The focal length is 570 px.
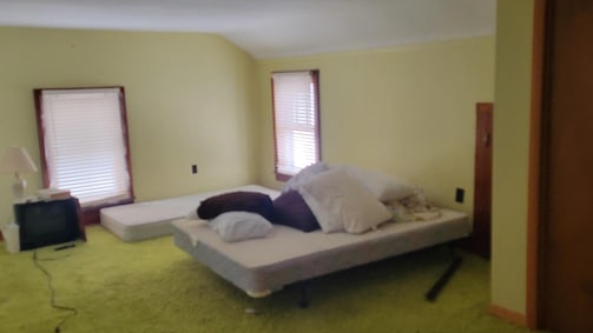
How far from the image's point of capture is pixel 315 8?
14.2ft

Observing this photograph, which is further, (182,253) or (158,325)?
(182,253)

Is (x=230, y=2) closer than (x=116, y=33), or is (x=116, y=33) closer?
(x=230, y=2)

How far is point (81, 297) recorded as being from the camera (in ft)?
12.4

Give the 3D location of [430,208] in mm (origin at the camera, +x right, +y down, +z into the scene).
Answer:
(1033, 326, 4340)

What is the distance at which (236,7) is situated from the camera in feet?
13.7

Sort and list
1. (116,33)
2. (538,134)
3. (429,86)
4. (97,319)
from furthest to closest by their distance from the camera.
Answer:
(116,33) > (429,86) > (97,319) > (538,134)

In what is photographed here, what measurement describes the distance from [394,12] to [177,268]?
250cm

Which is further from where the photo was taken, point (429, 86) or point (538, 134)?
point (429, 86)

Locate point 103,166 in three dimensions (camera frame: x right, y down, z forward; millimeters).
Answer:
(-1929, -1, 5724)

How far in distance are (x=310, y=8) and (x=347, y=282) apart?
2.07 m

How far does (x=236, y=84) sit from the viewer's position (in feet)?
21.3

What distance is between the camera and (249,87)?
21.7 feet

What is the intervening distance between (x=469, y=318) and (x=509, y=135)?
3.51 feet

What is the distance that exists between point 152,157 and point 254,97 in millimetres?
1390

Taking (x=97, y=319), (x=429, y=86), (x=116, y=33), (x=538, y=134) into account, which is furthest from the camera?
(x=116, y=33)

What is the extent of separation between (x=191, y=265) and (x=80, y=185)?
1921mm

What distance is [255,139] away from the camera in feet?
22.1

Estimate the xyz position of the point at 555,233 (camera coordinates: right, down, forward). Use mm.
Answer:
(1359, 352, 2945)

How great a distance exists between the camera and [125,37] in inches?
225

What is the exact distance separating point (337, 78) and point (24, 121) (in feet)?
9.59

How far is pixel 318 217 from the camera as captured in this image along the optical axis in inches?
154

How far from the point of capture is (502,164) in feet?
10.1
